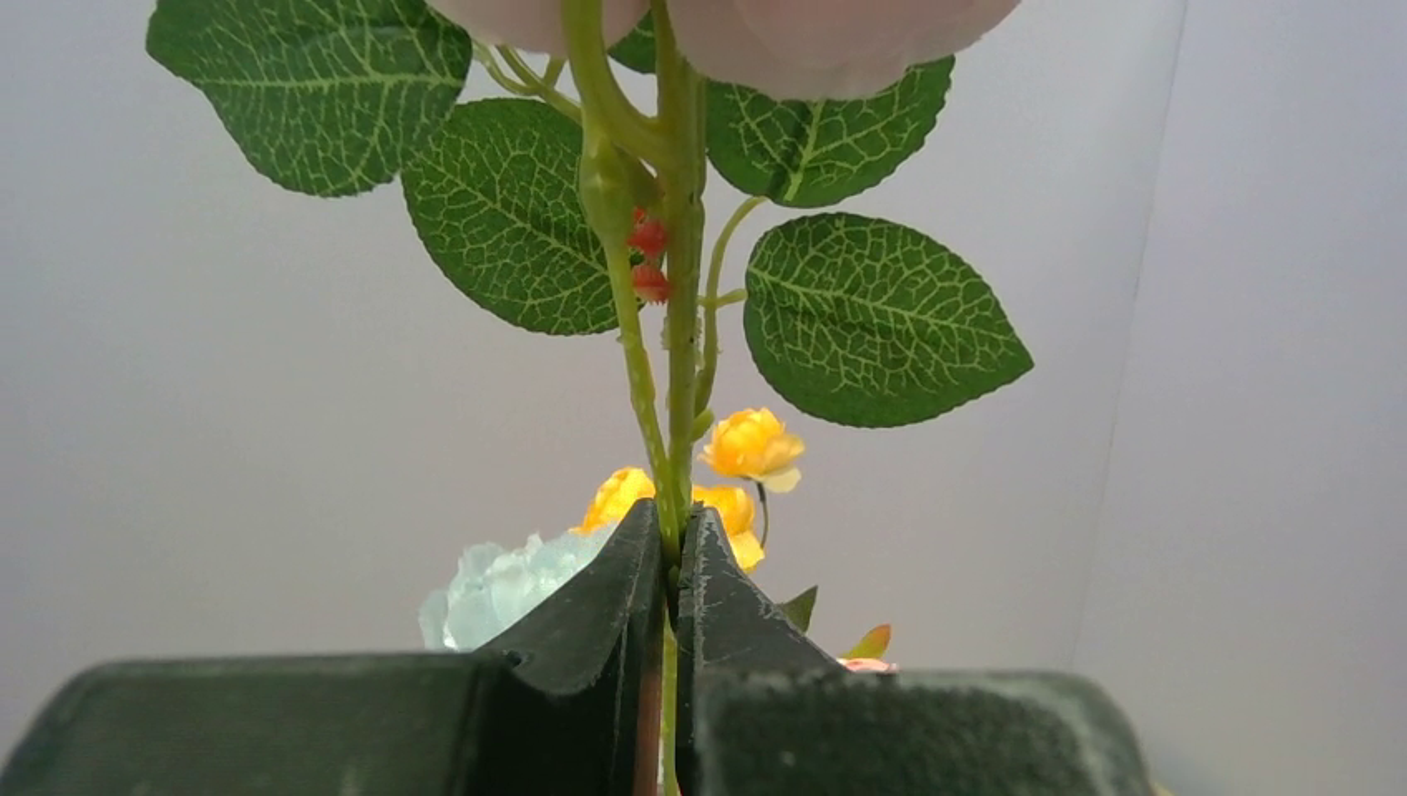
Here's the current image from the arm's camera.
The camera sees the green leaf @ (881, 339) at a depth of 10 cm.
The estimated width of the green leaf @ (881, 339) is 3 cm.
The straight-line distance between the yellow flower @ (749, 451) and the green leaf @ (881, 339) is 29 cm.
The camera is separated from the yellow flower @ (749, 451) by 39 cm.
